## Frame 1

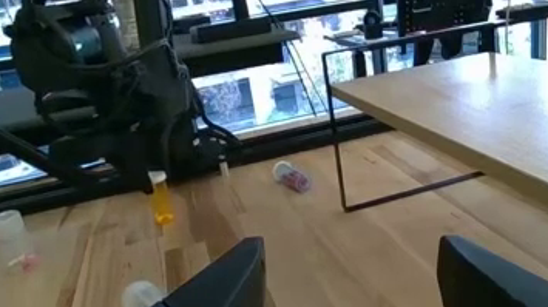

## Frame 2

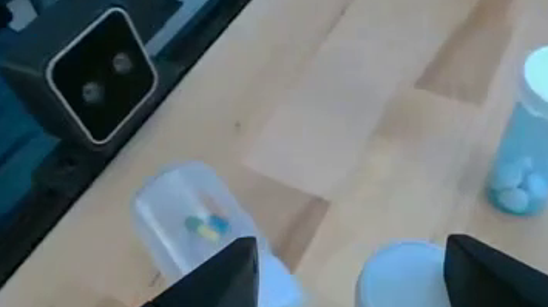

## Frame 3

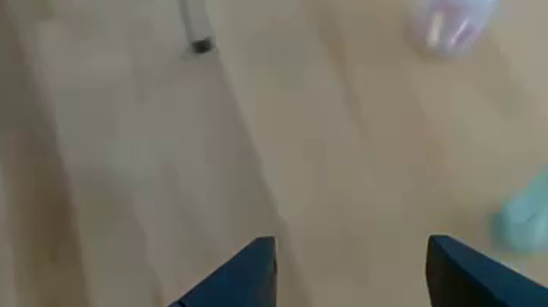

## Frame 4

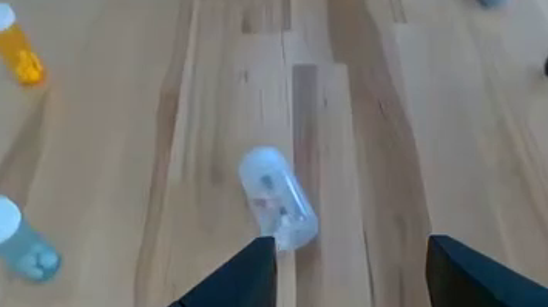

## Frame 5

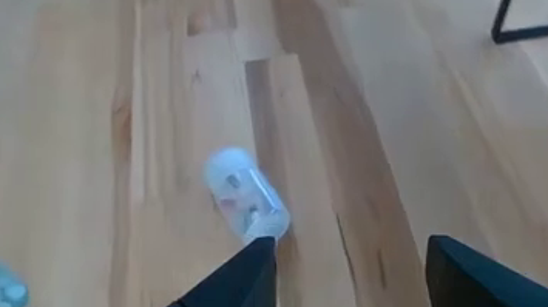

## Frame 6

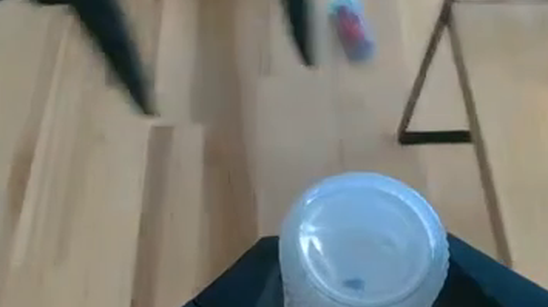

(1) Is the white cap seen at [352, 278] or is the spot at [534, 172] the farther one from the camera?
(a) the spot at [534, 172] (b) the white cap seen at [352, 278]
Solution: (a)
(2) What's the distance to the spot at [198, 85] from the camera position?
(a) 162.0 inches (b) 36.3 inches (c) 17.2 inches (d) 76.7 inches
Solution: (c)
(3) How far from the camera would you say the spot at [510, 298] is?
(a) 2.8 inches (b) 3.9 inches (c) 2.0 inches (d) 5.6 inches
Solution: (a)
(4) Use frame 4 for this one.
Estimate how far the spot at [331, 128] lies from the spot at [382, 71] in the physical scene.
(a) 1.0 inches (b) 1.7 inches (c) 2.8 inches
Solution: (c)
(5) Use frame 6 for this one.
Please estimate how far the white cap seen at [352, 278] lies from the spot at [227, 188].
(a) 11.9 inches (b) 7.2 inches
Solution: (a)
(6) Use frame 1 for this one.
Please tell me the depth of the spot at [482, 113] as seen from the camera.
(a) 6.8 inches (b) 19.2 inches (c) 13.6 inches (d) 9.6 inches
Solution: (c)
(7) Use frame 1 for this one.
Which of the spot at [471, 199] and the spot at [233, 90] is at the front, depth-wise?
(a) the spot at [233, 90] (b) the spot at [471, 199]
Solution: (b)
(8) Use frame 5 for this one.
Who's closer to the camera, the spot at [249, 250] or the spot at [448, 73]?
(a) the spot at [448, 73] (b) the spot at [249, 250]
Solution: (b)
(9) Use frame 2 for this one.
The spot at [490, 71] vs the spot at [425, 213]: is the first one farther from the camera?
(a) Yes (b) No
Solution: (a)
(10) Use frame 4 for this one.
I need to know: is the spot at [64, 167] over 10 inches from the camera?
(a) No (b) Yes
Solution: (b)
